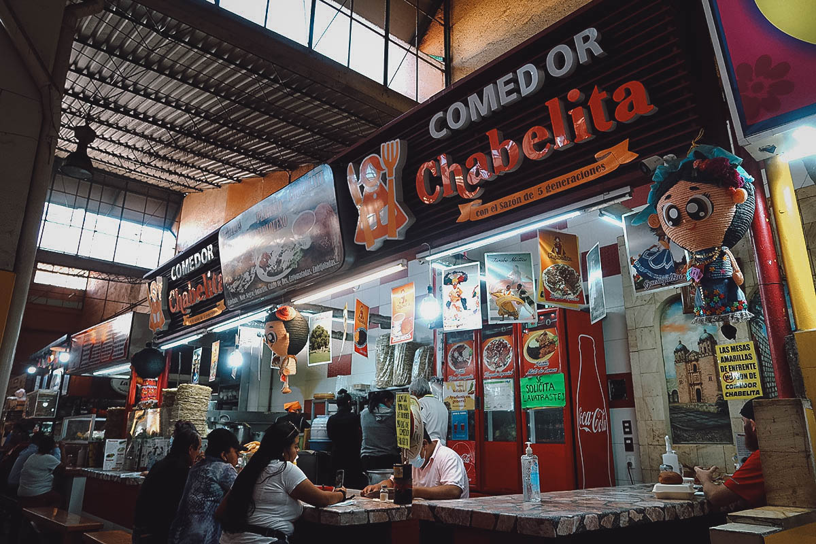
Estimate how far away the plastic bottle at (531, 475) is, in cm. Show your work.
Edges: (528, 441), (532, 501)
True span ≈ 35.7 cm
Span in the image = √((532 − 528)² + (501 − 441)²) = 60 px
Focal length ≈ 530 px
Depth = focal length × true span ÷ span in the image = 530 × 35.7 ÷ 60 = 315.4 cm
